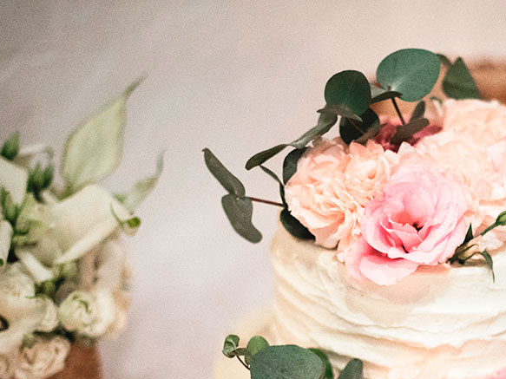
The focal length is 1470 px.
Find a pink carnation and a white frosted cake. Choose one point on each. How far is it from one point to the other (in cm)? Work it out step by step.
Pink carnation: pixel (409, 225), depth ≈ 78.0 cm
White frosted cake: pixel (417, 377), depth ≈ 79.2 cm
Gap in the image plane ≈ 8.1 cm
Depth gap = 79.2 - 78.0 = 1.2 cm
Total distance = sqrt(gap in the image plane^2 + depth gap^2) = sqrt(8.1^2 + 1.2^2) = 8.2 cm
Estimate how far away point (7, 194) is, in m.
0.885
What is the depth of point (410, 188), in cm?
77.6
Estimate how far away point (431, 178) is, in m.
0.780
